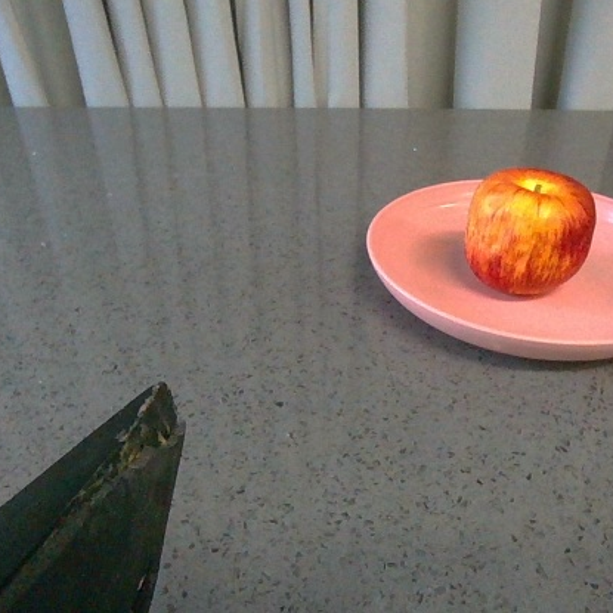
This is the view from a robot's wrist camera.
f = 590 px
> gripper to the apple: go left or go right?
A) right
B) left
A) right
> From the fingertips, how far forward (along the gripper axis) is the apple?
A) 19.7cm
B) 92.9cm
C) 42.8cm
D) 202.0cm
A) 19.7cm
